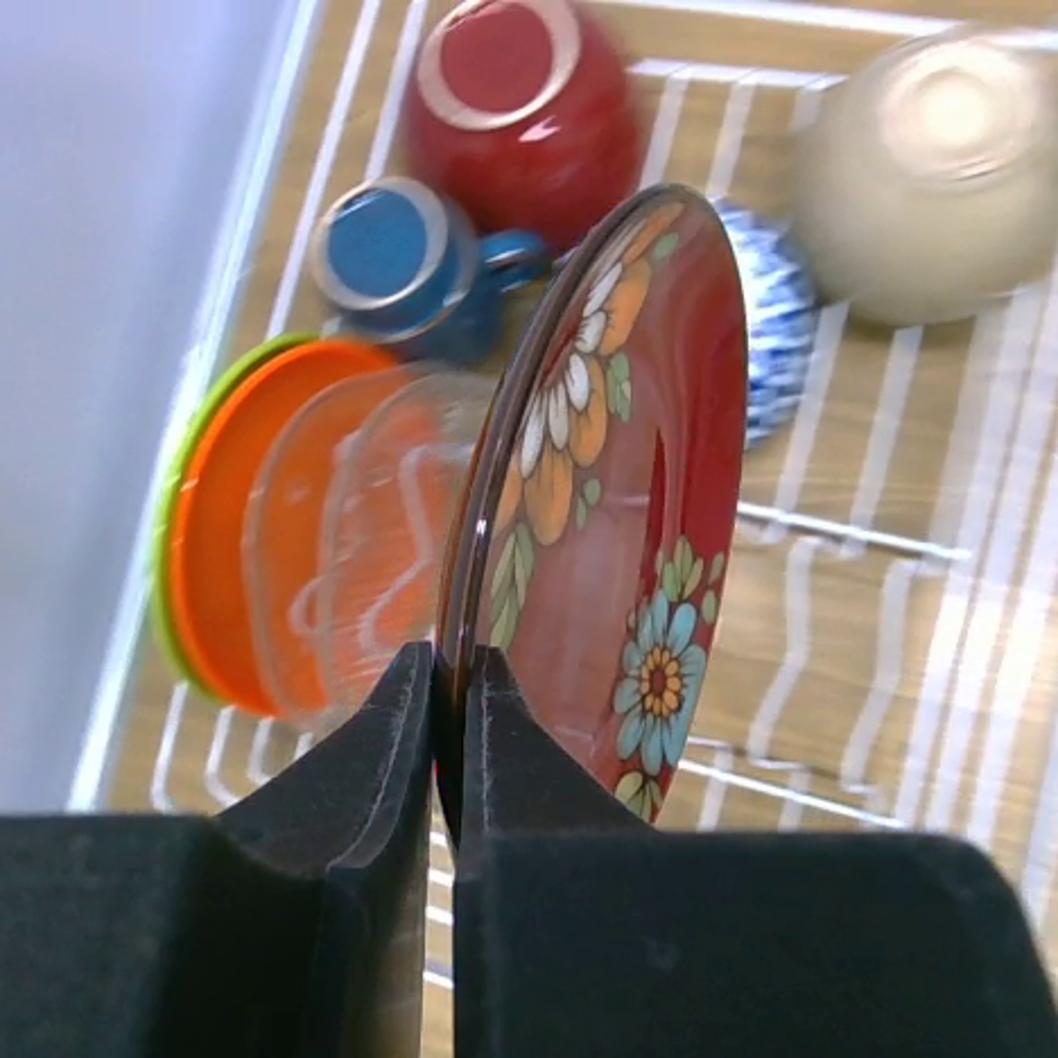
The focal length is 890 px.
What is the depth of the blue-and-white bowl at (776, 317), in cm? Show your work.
Real span ~ 8.0 cm
Opposite edges: (763, 219), (787, 419)
Span in pixels = sqrt((787 - 763)**2 + (419 - 219)**2) = 201 px
Distance from the camera = focal length * real span / span in pixels = 890 * 8.0 / 201 = 35.4 cm
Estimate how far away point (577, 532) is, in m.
0.186
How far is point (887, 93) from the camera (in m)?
0.316
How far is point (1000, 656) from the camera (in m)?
0.365
